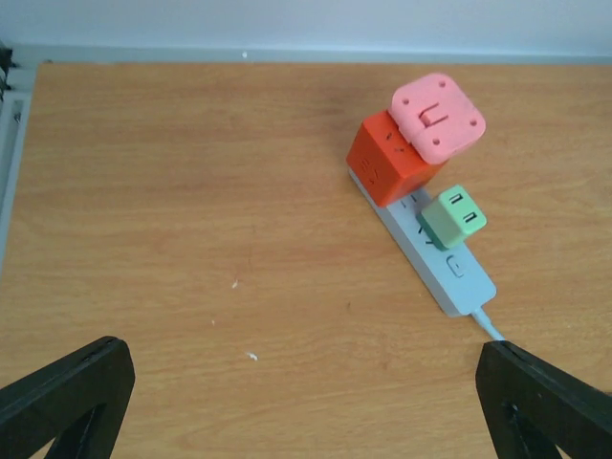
Sweeping upward from the bottom border of the picture, would the green plug be reached after the pink block @ 434,114?
Answer:
No
Laying a cloth over one half of the frame, left or right, which half leaves the pale blue socket strip covered?
Answer:
Right
With scissors working down from the picture's top, which of the pink block @ 434,114 or the green plug do they reach first?
Answer:
The pink block
